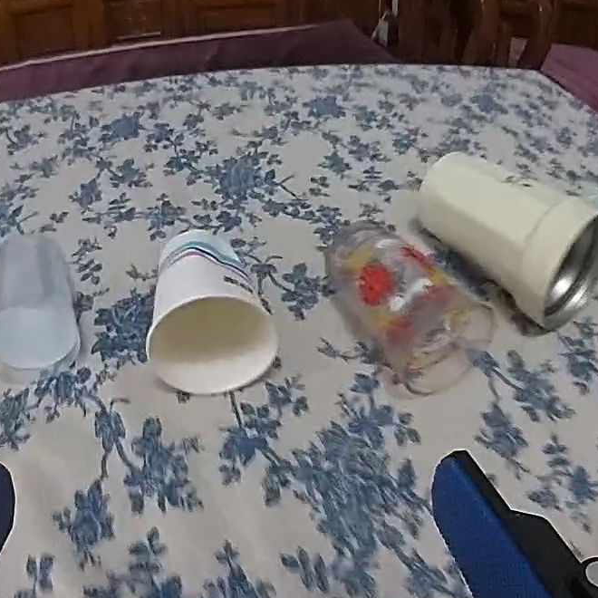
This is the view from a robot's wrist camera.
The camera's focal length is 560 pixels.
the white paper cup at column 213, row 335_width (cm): 6.5
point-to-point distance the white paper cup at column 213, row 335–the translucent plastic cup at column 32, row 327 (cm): 11.1
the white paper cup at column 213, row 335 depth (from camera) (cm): 30.5
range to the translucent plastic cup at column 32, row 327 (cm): 32.2
